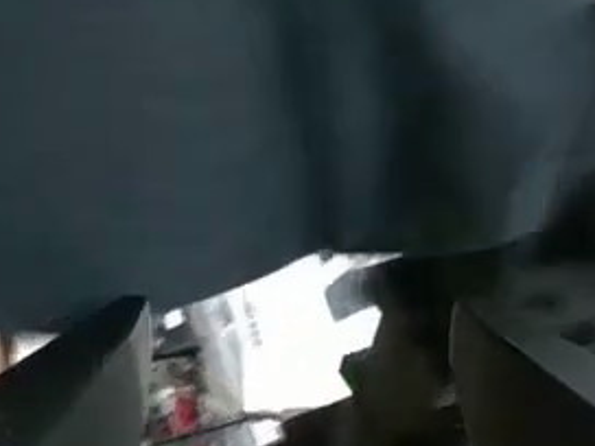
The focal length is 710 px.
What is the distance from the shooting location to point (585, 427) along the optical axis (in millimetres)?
75

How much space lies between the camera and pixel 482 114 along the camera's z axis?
149 mm

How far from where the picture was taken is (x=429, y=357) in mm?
211

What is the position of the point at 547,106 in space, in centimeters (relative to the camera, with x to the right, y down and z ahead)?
(5.5, -2.6, 15.9)

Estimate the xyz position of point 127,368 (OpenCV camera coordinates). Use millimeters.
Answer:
(-21, 18, 88)

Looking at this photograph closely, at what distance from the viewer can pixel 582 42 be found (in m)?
0.162

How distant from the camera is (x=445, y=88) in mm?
145

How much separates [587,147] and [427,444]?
0.106m

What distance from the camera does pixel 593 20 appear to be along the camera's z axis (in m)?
0.164

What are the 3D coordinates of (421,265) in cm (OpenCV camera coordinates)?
(3.6, 1.3, 21.5)

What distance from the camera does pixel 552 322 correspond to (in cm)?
18.8

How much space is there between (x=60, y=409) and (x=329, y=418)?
0.844 ft

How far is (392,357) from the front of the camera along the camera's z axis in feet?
0.729

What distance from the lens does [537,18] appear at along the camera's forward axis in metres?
0.153

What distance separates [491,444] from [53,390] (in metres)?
0.057
